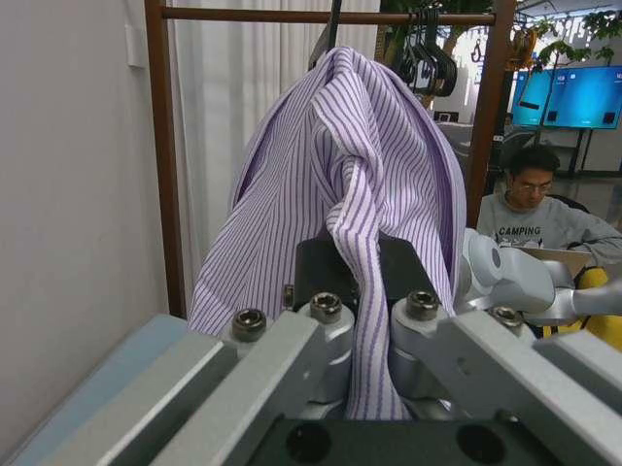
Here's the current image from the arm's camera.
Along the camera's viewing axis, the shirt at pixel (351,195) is 15.4 cm out.
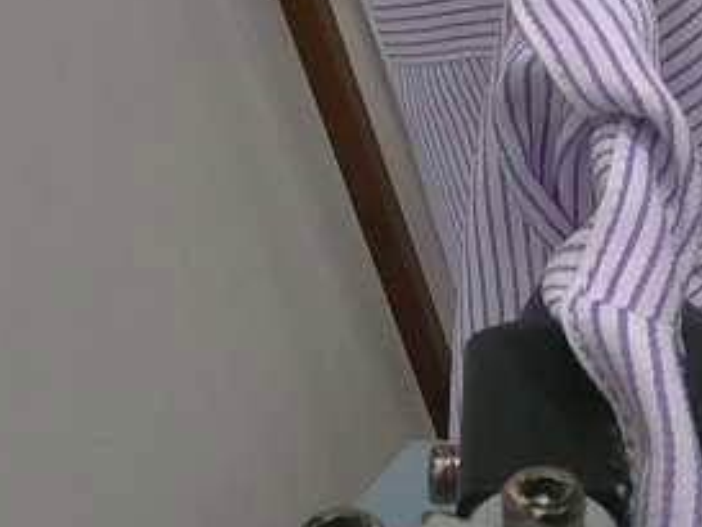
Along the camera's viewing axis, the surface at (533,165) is 18.8 cm out.
